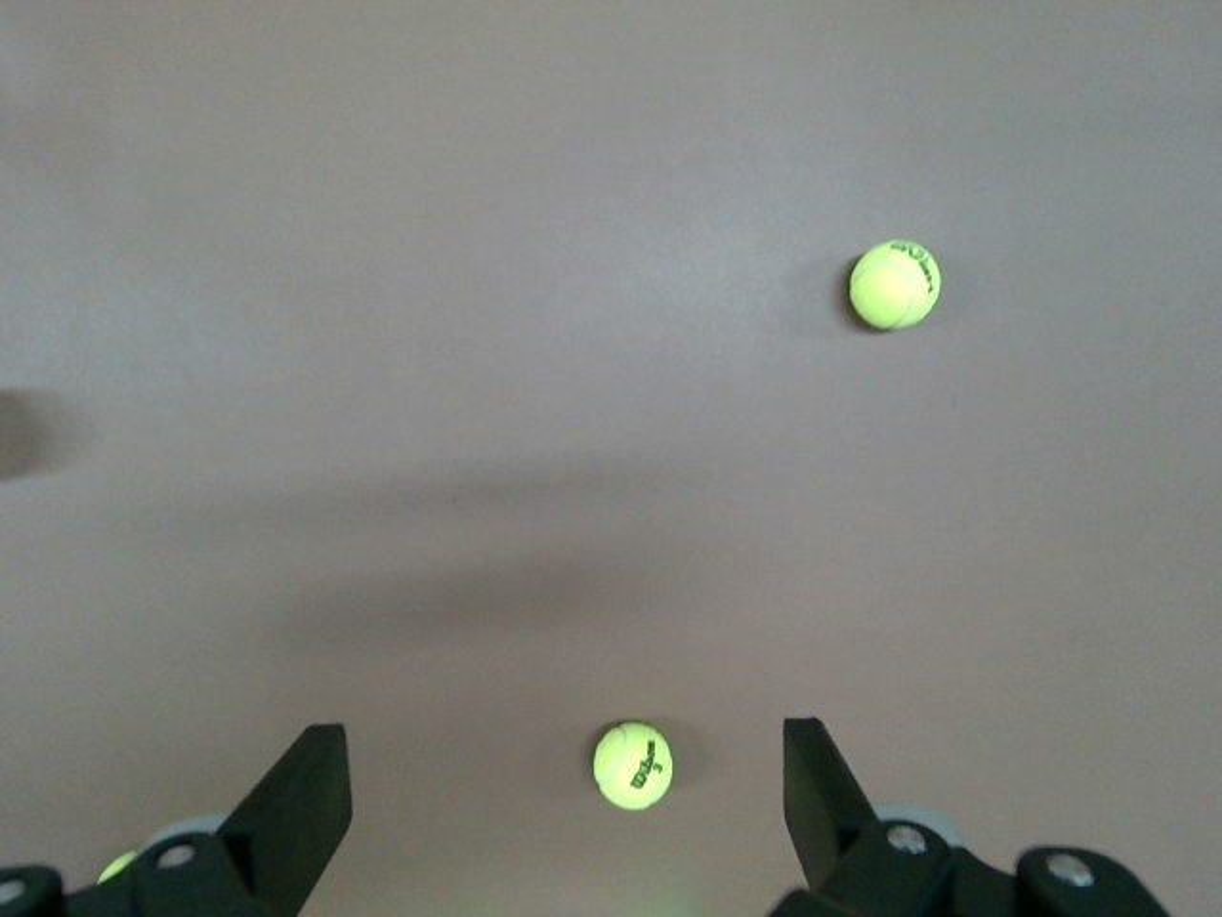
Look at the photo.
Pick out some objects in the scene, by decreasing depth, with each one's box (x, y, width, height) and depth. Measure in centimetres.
1. yellow tennis ball: [594, 722, 78, 88], 62.1 cm
2. yellow tennis ball: [850, 239, 91, 92], 55.3 cm

